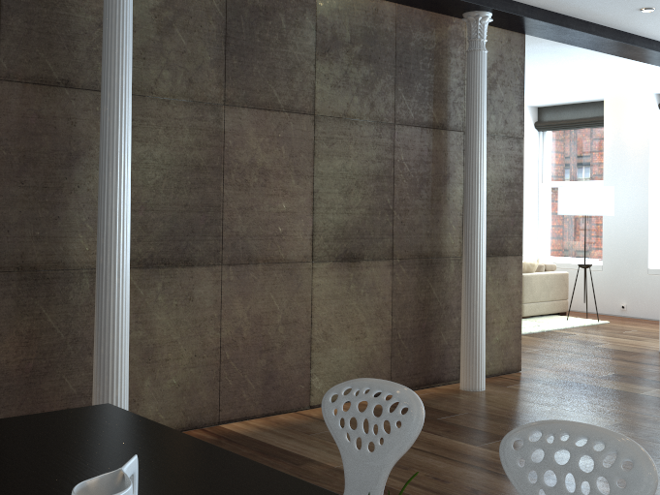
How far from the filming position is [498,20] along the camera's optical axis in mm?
6722

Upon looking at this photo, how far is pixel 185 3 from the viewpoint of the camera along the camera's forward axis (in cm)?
519

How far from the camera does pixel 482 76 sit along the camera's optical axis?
6.47m

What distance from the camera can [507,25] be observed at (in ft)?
22.6

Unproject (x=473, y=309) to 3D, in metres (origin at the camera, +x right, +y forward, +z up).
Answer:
(1.09, 6.53, -0.47)

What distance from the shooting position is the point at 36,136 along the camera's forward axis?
4662 millimetres

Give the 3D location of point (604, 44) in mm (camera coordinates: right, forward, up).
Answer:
(2462, 7533, 1826)

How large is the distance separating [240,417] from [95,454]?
3.45 m

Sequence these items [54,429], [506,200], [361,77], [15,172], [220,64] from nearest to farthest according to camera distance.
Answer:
[54,429] < [15,172] < [220,64] < [361,77] < [506,200]

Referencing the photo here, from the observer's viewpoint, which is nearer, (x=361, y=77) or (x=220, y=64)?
(x=220, y=64)

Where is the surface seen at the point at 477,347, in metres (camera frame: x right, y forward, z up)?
(1.12, 6.54, -0.76)

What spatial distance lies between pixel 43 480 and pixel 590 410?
470cm

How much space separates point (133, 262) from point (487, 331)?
3228mm

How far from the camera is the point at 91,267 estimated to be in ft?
16.1

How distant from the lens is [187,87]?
522 centimetres

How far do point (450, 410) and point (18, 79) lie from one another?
3446 millimetres

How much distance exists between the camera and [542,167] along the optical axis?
1288 cm

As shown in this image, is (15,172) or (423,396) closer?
(15,172)

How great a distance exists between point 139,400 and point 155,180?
129cm

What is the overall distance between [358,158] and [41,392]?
2.63 meters

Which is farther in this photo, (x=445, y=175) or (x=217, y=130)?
(x=445, y=175)

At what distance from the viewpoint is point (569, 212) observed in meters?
10.6

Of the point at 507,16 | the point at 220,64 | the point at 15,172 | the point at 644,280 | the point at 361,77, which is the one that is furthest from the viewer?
the point at 644,280
